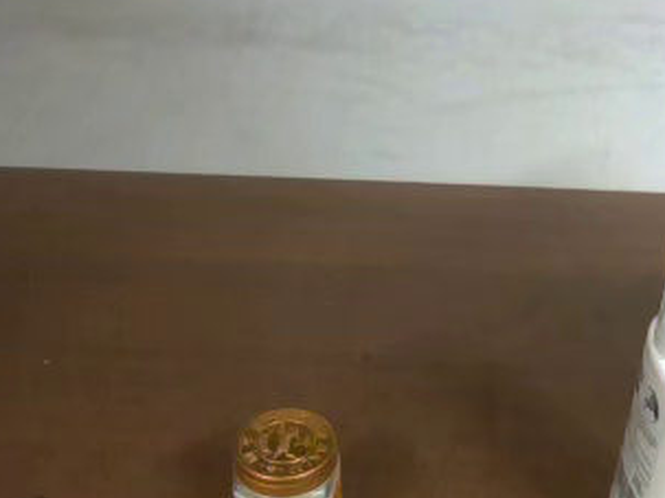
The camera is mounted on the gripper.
As far as I can tell, point (363,207) is 590 millimeters from the camera.
Measured from the camera, point (231,404) is 379 millimeters away.
Of point (569,58) and point (128,378), the one farther from the camera is point (569,58).
